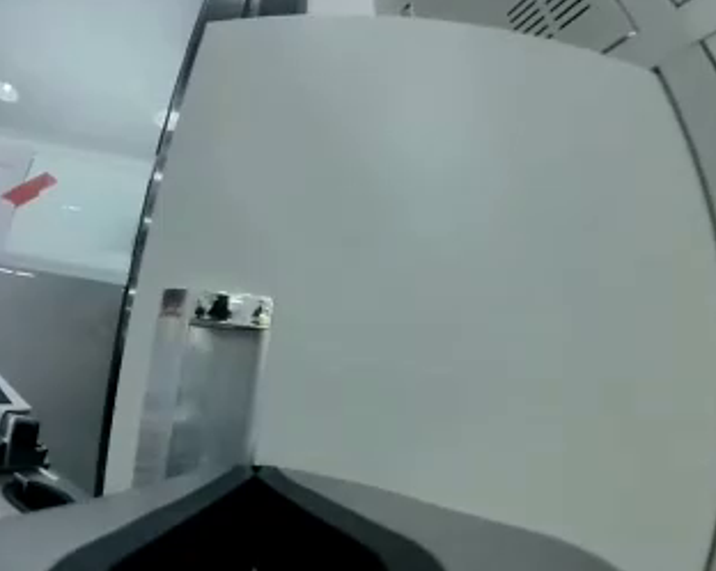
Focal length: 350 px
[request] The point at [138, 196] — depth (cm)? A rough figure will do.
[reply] Looks like 49 cm.
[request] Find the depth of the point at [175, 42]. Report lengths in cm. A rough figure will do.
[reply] Its depth is about 58 cm.
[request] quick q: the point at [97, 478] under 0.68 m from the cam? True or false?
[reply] True
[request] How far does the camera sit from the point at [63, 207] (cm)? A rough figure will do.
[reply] About 42 cm.
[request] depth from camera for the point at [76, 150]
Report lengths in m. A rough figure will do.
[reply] It's roughly 0.44 m from the lens.
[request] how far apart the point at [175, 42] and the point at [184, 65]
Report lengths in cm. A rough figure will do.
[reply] roughly 7 cm
